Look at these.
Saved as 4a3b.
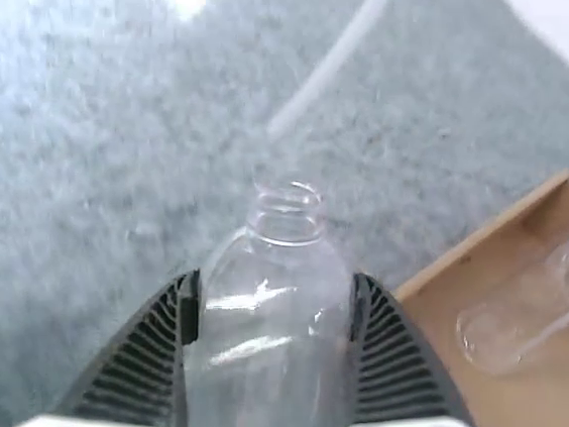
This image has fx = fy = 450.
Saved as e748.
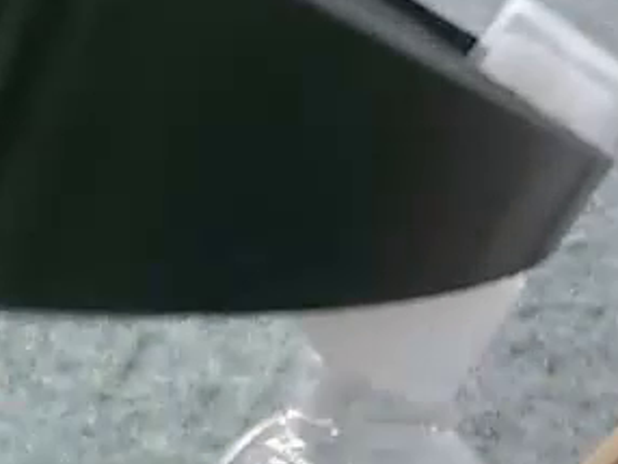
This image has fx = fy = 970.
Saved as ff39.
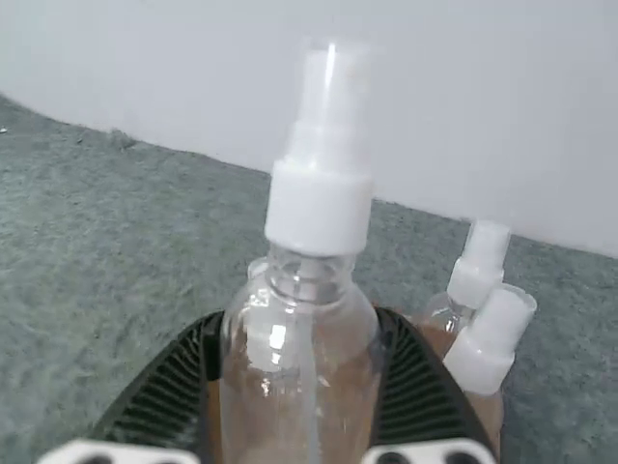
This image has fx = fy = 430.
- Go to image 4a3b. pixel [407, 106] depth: 0.314 m.
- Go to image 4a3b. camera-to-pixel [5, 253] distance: 0.220 m.
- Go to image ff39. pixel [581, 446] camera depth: 0.263 m.
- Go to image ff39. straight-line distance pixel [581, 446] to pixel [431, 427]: 0.245 m.
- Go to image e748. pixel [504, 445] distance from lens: 0.264 m.
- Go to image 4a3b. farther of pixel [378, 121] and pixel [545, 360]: Pixel [378, 121].
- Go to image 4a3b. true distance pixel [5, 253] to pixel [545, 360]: 0.285 m.
